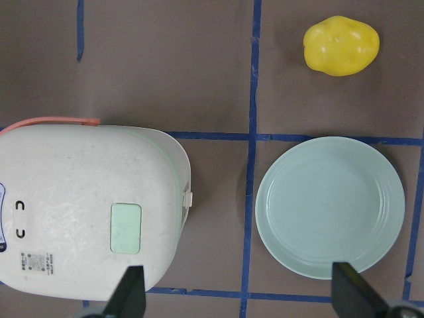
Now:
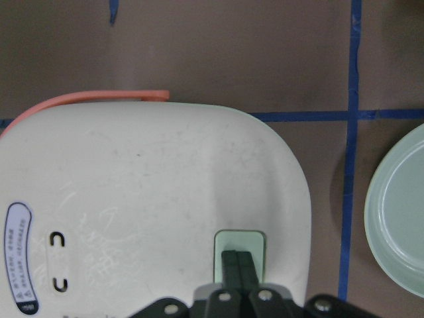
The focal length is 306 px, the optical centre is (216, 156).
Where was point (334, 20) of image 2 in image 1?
[239, 68]
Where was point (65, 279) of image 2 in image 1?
[23, 230]
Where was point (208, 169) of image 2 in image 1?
[108, 167]
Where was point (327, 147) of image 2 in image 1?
[234, 159]
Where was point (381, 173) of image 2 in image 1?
[268, 180]
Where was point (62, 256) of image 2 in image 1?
[22, 216]
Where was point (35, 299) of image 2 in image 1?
[4, 241]
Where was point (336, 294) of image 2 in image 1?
[241, 272]
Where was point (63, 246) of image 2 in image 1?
[23, 209]
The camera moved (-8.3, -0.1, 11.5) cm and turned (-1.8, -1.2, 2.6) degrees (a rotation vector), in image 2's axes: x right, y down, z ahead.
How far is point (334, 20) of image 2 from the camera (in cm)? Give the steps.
Same point in image 1: (239, 68)
Lens distortion: small
Without the rotation = (239, 68) rotated by (1.8, 1.2, -2.6) degrees = (241, 56)
Disparity in x = 241 - 334 = -93 px
Pixels from centre = 241 - 216 = 25 px
Depth = (focal length * move right - pixels from centre * move ahead) / disparity = (306 * (-8.3) - 25 * 11.5) / (-93) = (-2539.8 - 287.5) / (-93) = -2827.3 / (-93) = 30.4 cm
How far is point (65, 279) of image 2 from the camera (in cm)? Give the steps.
Same point in image 1: (23, 230)
Lens distortion: small
Without the rotation = (23, 230) rotated by (1.8, 1.2, -2.6) degrees = (36, 227)
Disparity in y = 227 - 279 = -52 px
Pixels from centre = 227 - 156 = 71 px
Depth = (focal length * move down - pixels from centre * move ahead) / disparity = (306 * (-0.1) - 71 * 11.5) / (-52) = (-30.6 - 816.5) / (-52) = -847.1 / (-52) = 16.3 cm
